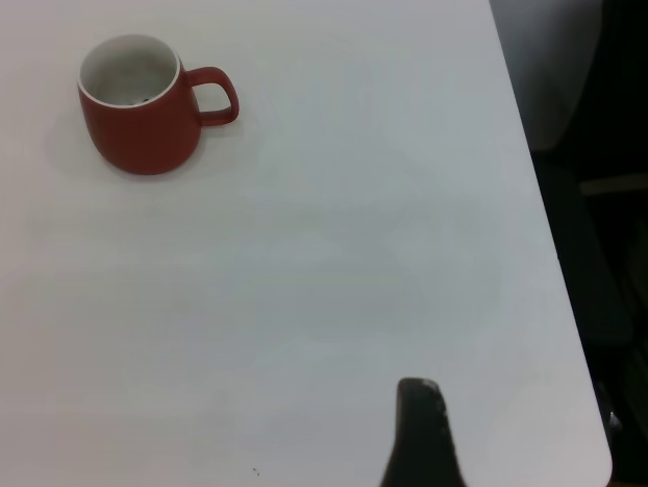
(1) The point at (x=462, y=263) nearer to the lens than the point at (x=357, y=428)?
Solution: no
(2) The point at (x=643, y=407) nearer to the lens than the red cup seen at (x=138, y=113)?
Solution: no
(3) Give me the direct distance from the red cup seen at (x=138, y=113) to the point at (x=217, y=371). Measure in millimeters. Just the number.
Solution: 208
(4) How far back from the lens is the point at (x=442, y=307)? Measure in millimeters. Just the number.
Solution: 511
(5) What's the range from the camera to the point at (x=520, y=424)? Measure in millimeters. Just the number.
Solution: 468
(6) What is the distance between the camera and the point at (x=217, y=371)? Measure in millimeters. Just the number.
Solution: 477
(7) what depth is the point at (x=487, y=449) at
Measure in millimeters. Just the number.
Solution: 458
